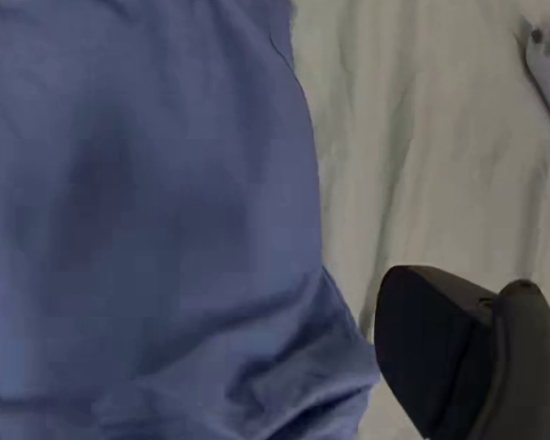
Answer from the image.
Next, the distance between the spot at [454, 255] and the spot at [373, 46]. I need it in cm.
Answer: 18.0 centimeters
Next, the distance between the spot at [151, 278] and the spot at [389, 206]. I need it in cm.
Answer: 16.4 centimeters
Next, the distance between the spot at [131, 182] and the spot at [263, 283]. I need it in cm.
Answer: 10.5 centimeters
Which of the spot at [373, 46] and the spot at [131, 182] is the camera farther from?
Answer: the spot at [373, 46]
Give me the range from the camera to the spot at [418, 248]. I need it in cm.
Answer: 26.6 centimeters
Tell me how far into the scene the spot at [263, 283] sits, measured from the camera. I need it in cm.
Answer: 23.6 centimeters
